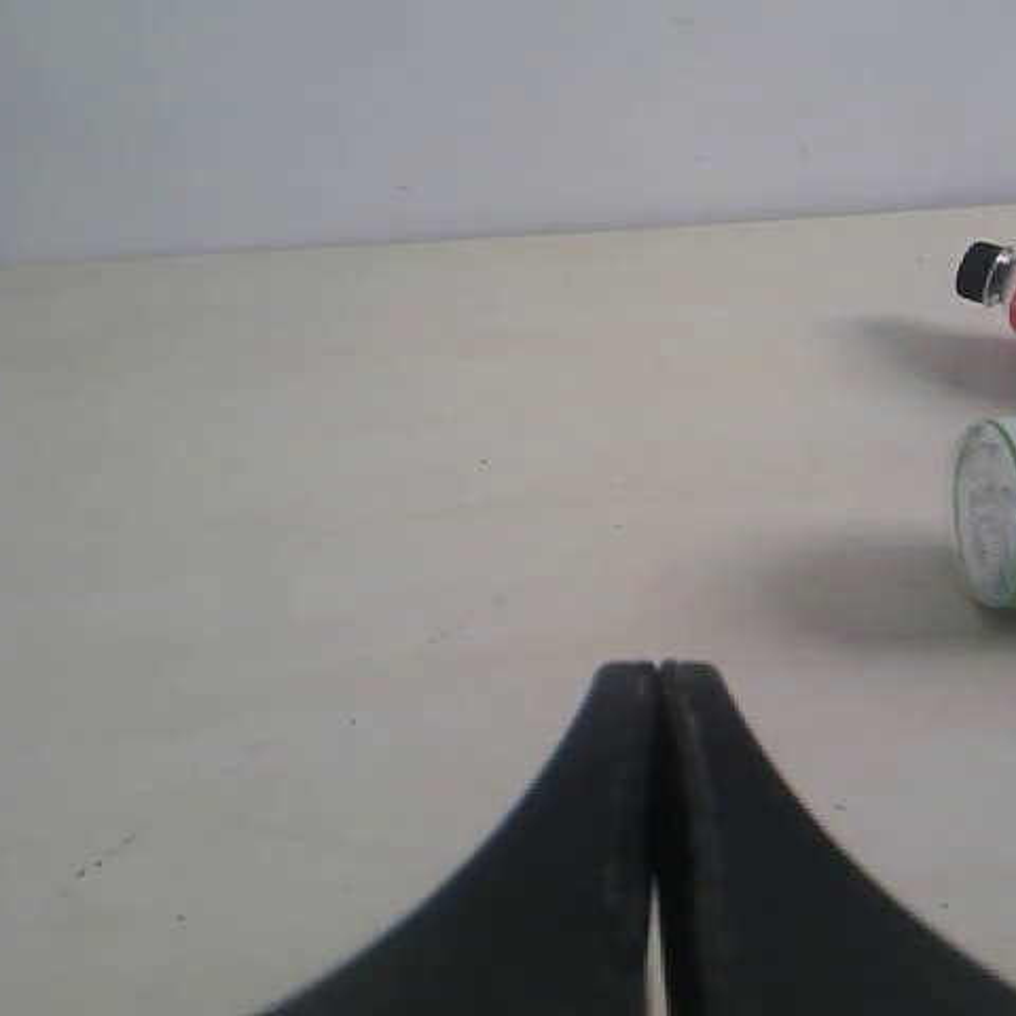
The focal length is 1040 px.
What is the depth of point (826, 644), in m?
0.369
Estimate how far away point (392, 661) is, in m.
0.362
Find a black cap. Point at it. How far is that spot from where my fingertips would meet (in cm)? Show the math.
Where the fingertips would meet: pixel (672, 738), depth ≈ 12.0 cm
Black cap: pixel (978, 263), depth ≈ 53.8 cm
Forward = object depth − fingertip depth = 53.8 − 12.0 = 41.8 cm
Right of the fingertips ≈ 16.3 cm
Down from the fingertips ≈ -13.3 cm
Straight-line distance = √(forward² + right² + down²) = √(41.8² + 16.3² + (-13.3)²) = 46.8 cm
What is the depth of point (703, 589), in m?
0.393
